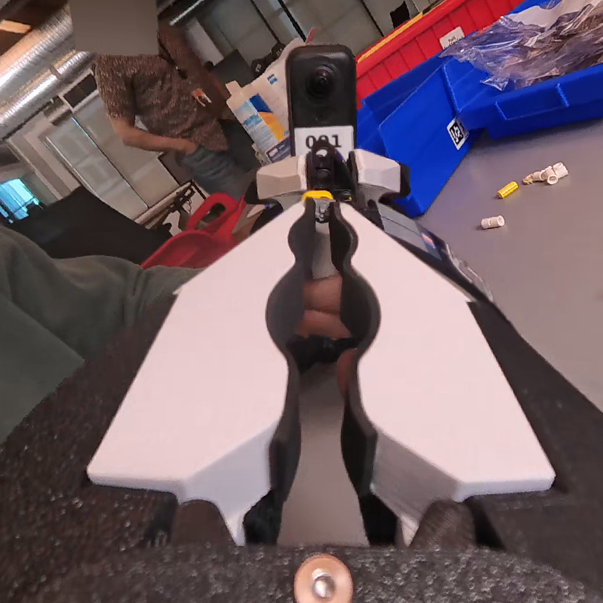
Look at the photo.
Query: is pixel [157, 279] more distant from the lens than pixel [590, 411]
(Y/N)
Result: Y.
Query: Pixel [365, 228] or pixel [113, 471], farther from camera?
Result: Pixel [365, 228] is farther.
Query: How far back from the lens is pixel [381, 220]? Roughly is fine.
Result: Its depth is about 16 centimeters.
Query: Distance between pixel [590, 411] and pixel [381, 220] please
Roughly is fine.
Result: My estimate is 10 centimeters.
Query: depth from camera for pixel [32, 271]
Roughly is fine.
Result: 40 centimeters.
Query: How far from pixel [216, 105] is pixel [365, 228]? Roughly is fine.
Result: Just about 260 centimeters.
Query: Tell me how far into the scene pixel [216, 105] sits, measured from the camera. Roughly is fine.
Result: Approximately 245 centimeters.
